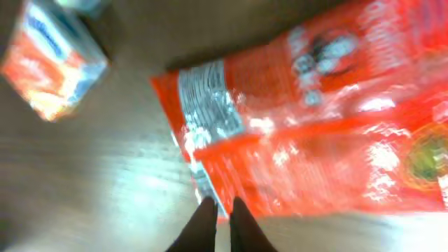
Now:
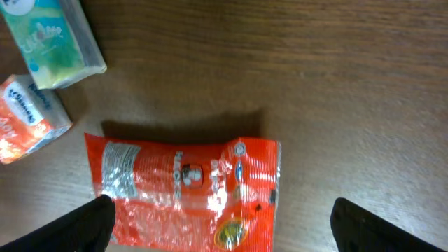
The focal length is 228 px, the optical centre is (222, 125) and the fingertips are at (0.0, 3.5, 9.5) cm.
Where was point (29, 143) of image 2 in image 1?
[64, 89]
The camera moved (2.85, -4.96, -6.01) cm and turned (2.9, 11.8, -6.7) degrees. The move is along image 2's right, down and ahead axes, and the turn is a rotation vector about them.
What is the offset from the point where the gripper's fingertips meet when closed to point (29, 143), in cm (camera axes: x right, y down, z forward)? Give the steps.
Match in image 1: (64, 89)
Lens distortion: small
With the camera's turn undone = (64, 89) rotated by (-2.9, -11.8, 6.7) degrees = (-10, 71)
Shift in y = 71 - 143 = -72 px
Pixels from centre = 71 - 125 = -54 px
Depth = (focal length * move down - pixels from centre * move ahead) / shift = (228 * (-4.96) - (-54) * (-6.01)) / (-72) = (-1130.88 - 324.54) / (-72) = -1455.42 / (-72) = 20.2 cm
Right of the camera ≈ -17.3 cm
Down from the camera ≈ 1.7 cm
Offset = (right, down, depth) - fingertips = (-17.3, 1.7, 20.2) - (0.0, 3.5, 9.5) = (-17.3, -1.8, 10.7) cm
Is that point where the fingertips would close? no
